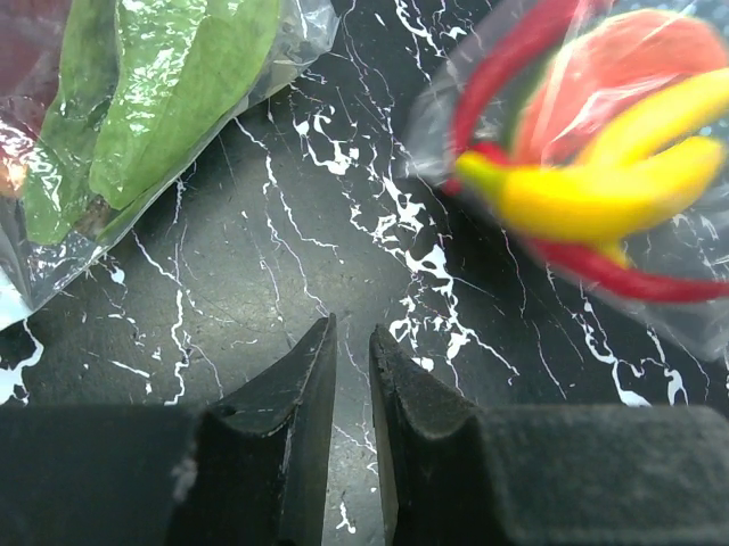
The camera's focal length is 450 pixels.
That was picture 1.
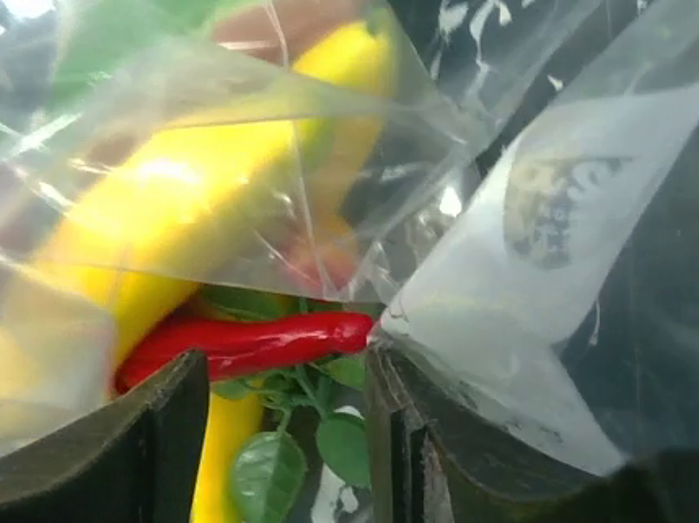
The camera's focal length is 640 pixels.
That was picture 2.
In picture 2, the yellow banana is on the left.
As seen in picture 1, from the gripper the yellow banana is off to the right.
